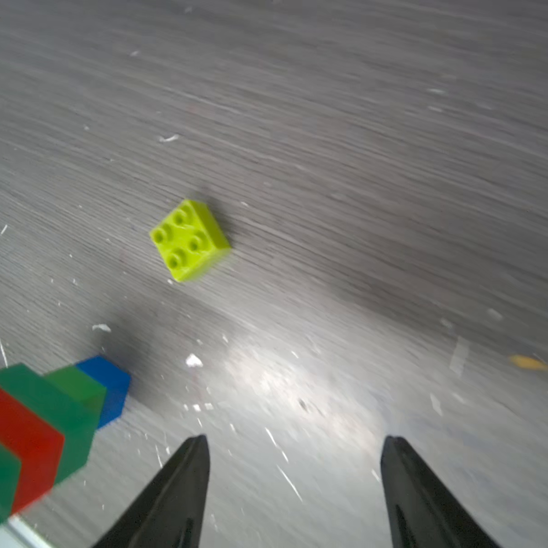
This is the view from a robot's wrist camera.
> Looking through the gripper camera, what's the vertical distance between the gripper's aim line and the loose lime-green lego brick (inches)? Leave out the unit. Count up as positive.
1.1
> Compute the distance along the gripper's forward axis from the finger tips to the loose lime-green lego brick. (in inches) Leave out the unit.
3.9
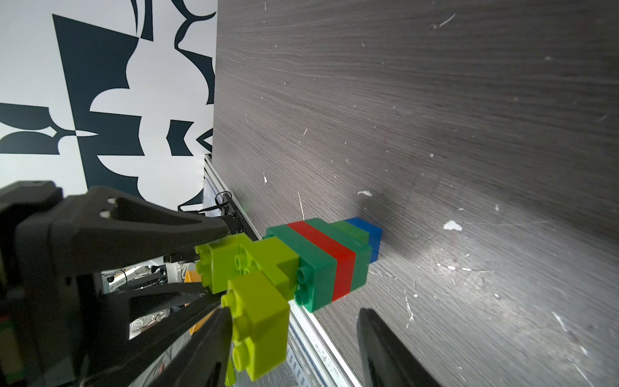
> Compute the distance along the gripper's forward axis from the finger tips to the toy blocks. (in inches) Leave out the unit.
1.7
